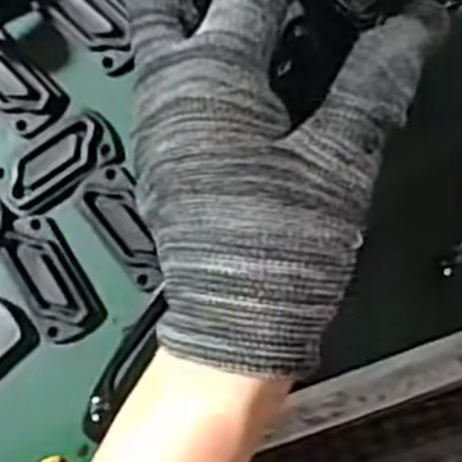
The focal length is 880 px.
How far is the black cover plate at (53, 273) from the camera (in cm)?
33.6
